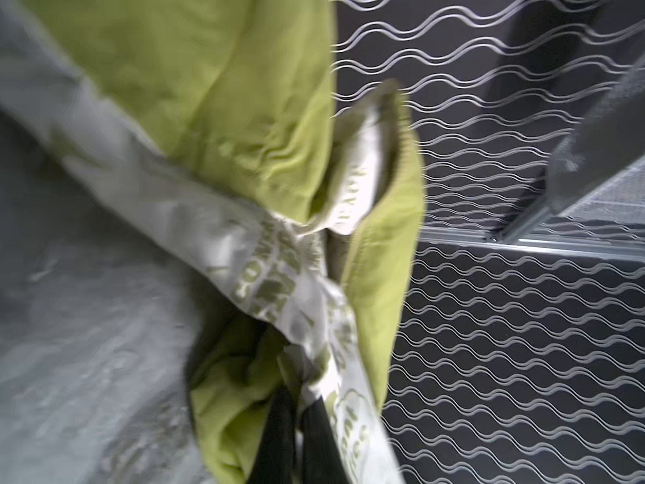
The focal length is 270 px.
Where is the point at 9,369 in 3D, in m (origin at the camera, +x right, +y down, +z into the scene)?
(-0.093, 0.036, 0.074)

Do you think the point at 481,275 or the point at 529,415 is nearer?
the point at 529,415

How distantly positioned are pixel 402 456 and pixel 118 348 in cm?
78.7

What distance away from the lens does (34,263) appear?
3.00 inches

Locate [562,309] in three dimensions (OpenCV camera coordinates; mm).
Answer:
(594, 155, 732)

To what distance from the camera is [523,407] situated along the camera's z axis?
26.87 inches

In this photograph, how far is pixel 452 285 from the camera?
0.793 meters

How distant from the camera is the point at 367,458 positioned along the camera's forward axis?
0.419ft

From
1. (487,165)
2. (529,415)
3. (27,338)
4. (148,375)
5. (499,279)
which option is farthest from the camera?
(499,279)

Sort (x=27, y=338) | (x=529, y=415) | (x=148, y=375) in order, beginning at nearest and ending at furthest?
(x=27, y=338) < (x=148, y=375) < (x=529, y=415)

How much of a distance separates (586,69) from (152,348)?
0.510 m

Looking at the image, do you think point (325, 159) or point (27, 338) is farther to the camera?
point (325, 159)

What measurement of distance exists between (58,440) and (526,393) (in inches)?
34.19

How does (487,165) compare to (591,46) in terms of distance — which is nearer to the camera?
(591,46)

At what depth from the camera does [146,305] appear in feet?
0.386

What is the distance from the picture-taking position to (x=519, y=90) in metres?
0.380

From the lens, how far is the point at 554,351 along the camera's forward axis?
0.708 m

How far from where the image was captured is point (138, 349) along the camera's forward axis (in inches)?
4.59

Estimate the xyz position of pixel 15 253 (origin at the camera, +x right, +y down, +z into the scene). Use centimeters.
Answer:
(-9.0, 0.3, 7.2)

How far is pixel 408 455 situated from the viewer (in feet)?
2.274

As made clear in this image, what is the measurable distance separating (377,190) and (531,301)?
813 mm

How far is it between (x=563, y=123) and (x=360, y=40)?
322mm

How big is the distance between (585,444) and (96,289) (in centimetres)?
92.6
